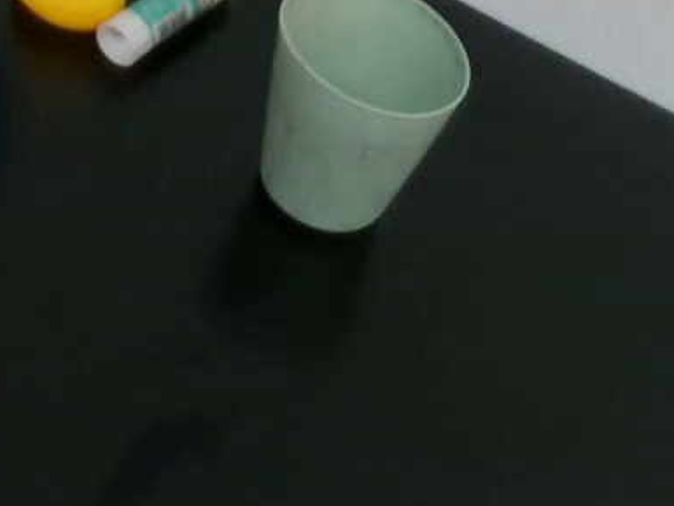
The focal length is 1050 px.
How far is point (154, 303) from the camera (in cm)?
47.5
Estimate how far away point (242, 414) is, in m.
0.462
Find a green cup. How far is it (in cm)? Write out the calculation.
Position in the image: (358, 107)
Endpoints: (268, 92), (450, 118)
Apparent size = √((450 − 268)² + (118 − 92)²) = 184 px
Real size ≈ 8.4 cm
Distance from the camera = focal length × real size ÷ apparent size = 1050 × 8.4 ÷ 184 = 47.9 cm
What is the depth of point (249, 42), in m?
0.593
